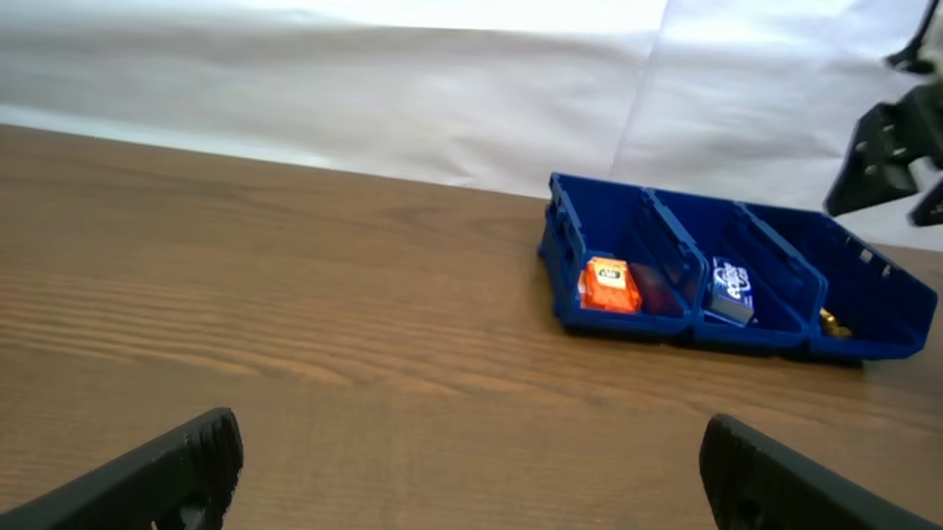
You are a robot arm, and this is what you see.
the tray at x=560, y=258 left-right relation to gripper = Right
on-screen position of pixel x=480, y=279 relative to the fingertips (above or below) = Above
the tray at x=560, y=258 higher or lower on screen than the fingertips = Higher
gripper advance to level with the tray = 32.6 cm
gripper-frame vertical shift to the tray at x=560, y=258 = 11.2 cm down
